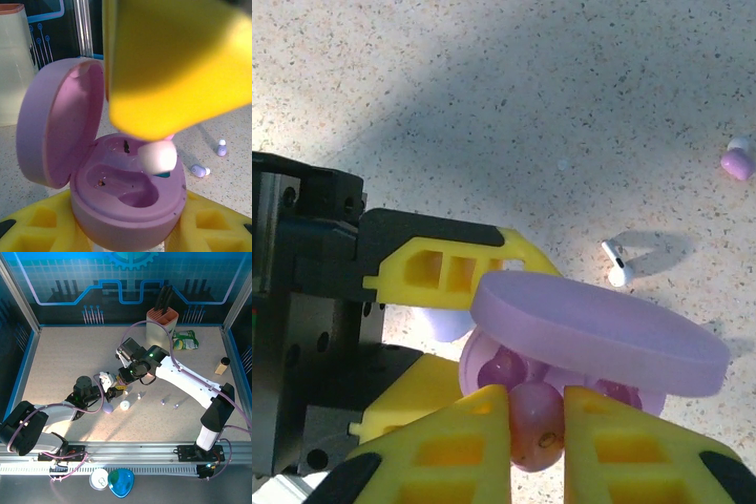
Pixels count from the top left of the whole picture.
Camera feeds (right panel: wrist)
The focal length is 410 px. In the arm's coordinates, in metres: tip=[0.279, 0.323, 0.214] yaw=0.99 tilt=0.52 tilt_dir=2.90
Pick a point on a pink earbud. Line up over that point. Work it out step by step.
Pink earbud: pixel (537, 418)
Where the gripper would land: (538, 408)
Error right in the image ≈ 0.001 m
Error up in the image ≈ 0.001 m
Image right, in the arm's axes = (cos(yaw), sin(yaw)) = (cos(0.99), sin(0.99)) = (0.549, 0.836)
Image up, in the arm's axes = (-sin(yaw), cos(yaw)) = (-0.836, 0.549)
Move = error right * image right + error up * image up = 0.001 * (0.549, 0.836) + 0.001 * (-0.836, 0.549) = (0.000, 0.001) m
New position = tip + move = (0.279, 0.323) + (0.000, 0.001) = (0.279, 0.324) m
Distance to move = sqrt(0.000^2 + 0.001^2) = 0.001 m
Lined up before the move (within 0.02 m)? 0.001 < 0.02, so yes
